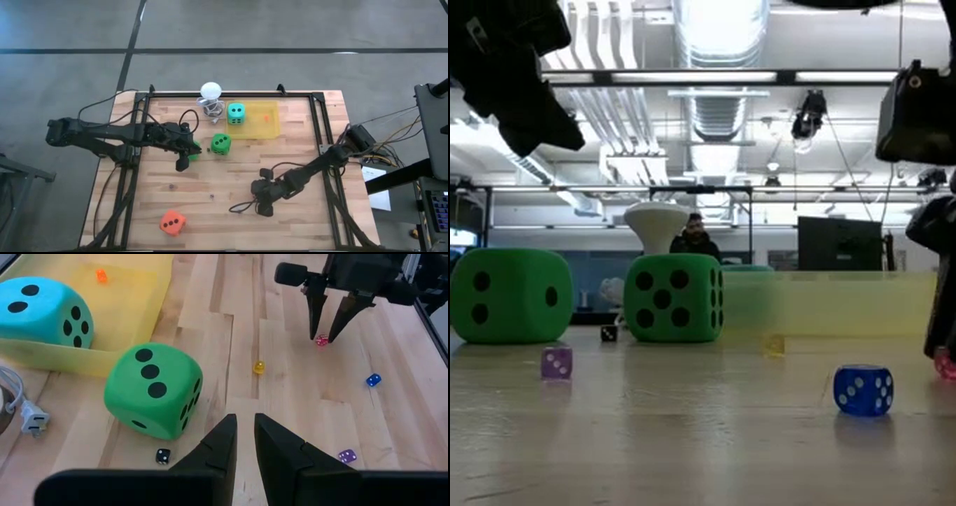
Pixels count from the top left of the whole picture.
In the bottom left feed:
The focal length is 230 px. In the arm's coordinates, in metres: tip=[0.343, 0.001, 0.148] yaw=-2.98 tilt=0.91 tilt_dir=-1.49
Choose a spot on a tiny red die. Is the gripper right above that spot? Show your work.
Tiny red die: at (322, 340)
Where the gripper would land: (220, 477)
Offset right in the image: about 0.162 m
Offset up in the image: about 0.208 m
Image right, in the arm's axes = (cos(yaw), sin(yaw)) = (cos(-2.98), sin(-2.98)) = (-0.987, -0.161)
Image up, in the arm's axes = (-sin(yaw), cos(yaw)) = (0.161, -0.987)
Move = offset right * image right + offset up * image up = 0.162 * (-0.987, -0.161) + 0.208 * (0.161, -0.987) = (-0.126, -0.231) m
New position = tip + move = (0.343, 0.001) + (-0.126, -0.231) = (0.217, -0.230) m
Distance to move = sqrt((-0.126)^2 + (-0.231)^2) = 0.263 m
Lined up (within 0.02 m)? 0.263 >= 0.02, so no
